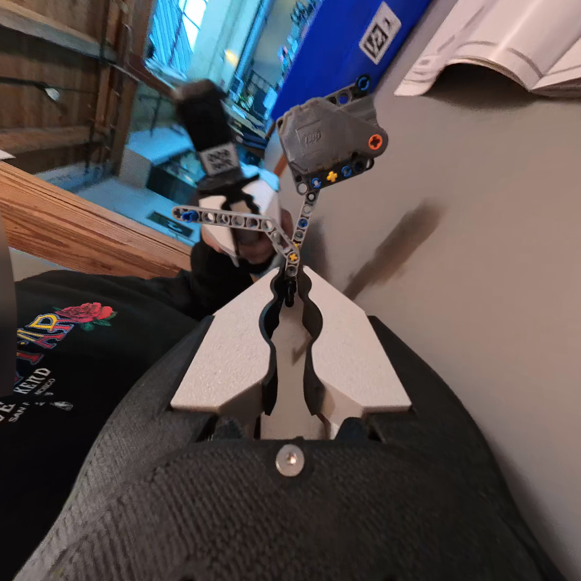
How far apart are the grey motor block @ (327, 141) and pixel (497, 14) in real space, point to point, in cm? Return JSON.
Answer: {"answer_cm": 10.5}
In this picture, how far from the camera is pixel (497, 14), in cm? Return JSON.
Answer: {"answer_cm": 11.9}
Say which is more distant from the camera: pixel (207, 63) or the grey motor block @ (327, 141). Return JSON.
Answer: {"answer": "pixel (207, 63)"}
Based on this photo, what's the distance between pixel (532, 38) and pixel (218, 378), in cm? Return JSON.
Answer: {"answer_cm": 19.0}
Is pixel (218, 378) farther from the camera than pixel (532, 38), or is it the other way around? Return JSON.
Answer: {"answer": "pixel (532, 38)"}
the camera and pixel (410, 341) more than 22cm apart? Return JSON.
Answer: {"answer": false}
